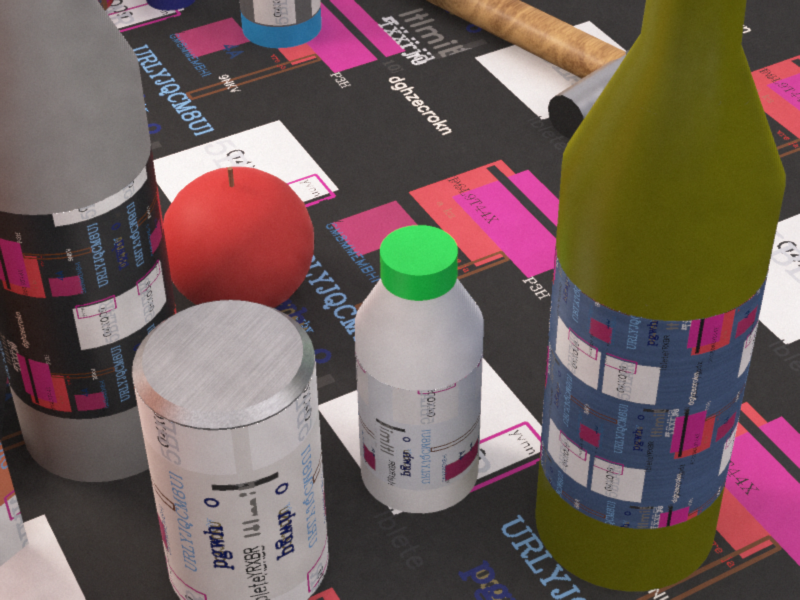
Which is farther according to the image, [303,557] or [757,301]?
[303,557]

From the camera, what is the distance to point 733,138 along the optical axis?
480mm

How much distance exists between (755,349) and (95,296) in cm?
31.6

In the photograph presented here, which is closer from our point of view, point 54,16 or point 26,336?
point 54,16

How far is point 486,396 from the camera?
695 millimetres

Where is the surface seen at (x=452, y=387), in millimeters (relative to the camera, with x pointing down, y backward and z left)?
(35, -597, -21)

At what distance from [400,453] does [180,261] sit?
154 mm

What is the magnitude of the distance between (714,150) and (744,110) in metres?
0.017

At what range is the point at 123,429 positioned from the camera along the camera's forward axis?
0.641m

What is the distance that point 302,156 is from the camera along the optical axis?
2.737ft

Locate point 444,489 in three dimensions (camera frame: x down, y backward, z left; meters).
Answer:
(0.080, -0.636, -0.019)

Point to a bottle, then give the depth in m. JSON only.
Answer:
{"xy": [419, 375], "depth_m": 0.588}

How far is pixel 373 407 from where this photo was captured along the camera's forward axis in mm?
611

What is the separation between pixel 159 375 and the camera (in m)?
0.534

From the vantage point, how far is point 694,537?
599 mm

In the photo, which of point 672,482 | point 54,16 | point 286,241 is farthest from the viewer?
point 286,241

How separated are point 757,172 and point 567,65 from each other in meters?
0.402

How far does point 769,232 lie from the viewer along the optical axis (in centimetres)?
50.5
